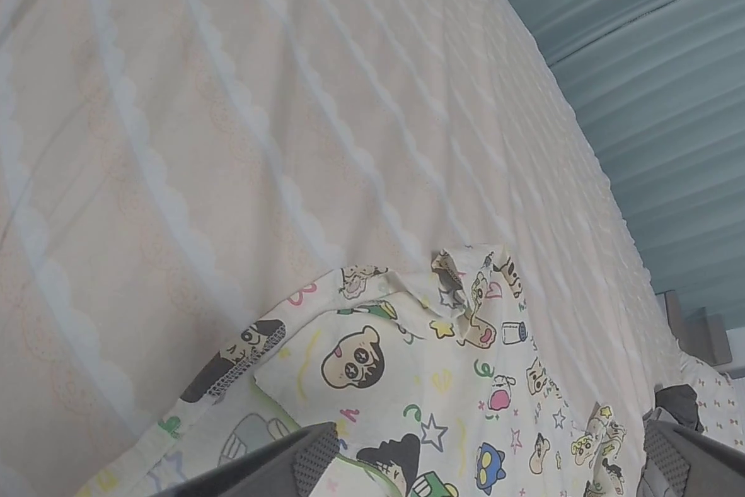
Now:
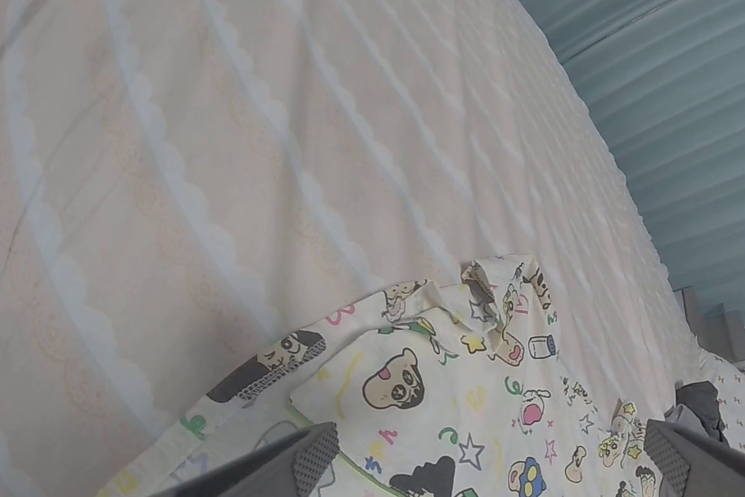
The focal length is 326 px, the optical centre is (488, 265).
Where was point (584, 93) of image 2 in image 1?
[572, 96]
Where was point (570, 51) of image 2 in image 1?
[559, 54]
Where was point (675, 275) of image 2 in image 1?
[658, 279]
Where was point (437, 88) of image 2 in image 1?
[421, 92]
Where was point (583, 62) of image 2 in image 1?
[572, 65]
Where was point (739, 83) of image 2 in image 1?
[725, 91]
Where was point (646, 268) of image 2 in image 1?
[628, 272]
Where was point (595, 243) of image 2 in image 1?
[576, 247]
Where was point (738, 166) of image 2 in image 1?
[722, 173]
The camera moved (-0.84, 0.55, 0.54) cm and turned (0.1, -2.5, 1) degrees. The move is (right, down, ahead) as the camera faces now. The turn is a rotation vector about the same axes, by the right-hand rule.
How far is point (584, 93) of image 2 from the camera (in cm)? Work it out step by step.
In image 1: (572, 96)
Lens distortion: too large to triangulate
Depth ≈ 118.6 cm
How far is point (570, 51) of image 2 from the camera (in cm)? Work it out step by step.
In image 1: (559, 54)
Lens distortion: too large to triangulate
Depth ≈ 109.2 cm
